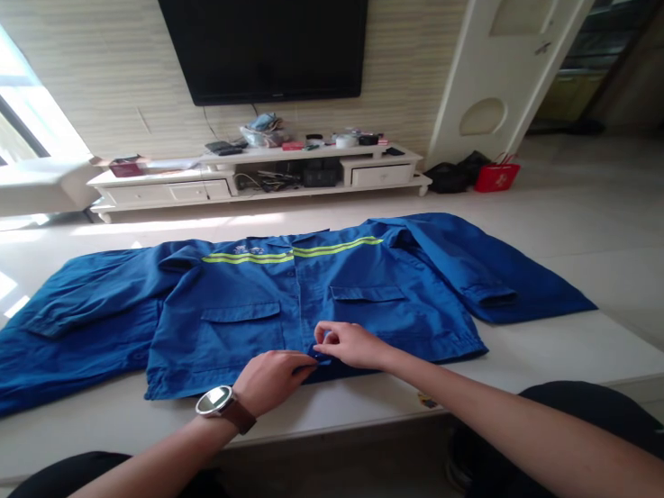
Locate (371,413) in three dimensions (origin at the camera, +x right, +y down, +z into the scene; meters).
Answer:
(0.059, 0.326, 0.389)

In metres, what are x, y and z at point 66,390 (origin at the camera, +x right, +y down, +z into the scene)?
(-0.431, 0.301, 0.385)

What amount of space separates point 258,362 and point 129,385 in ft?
0.871

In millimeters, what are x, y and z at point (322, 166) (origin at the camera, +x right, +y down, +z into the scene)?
(-66, -672, 1849)

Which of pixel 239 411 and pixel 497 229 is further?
pixel 497 229

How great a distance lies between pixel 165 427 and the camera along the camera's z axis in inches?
13.77

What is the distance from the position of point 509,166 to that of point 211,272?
2277 mm

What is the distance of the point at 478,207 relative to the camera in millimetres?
2079

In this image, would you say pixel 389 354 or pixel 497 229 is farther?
pixel 497 229

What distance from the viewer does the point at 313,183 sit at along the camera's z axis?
6.219 ft

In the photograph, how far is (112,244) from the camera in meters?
1.848

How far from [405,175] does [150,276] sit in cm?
175.1

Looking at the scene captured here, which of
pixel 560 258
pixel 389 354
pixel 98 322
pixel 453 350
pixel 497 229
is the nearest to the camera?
pixel 389 354

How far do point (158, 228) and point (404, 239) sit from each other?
5.527 ft

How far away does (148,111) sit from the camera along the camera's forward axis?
1.853 meters

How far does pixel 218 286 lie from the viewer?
2.118 ft

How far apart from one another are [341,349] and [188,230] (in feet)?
5.758

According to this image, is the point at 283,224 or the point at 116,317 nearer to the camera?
the point at 116,317

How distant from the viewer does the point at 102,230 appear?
71.15 inches

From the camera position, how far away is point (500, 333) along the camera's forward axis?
0.529 meters

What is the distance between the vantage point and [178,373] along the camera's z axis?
42.2 cm

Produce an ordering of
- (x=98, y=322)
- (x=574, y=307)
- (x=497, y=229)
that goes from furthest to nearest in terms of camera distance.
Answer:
(x=497, y=229) → (x=574, y=307) → (x=98, y=322)

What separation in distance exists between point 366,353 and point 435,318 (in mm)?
248
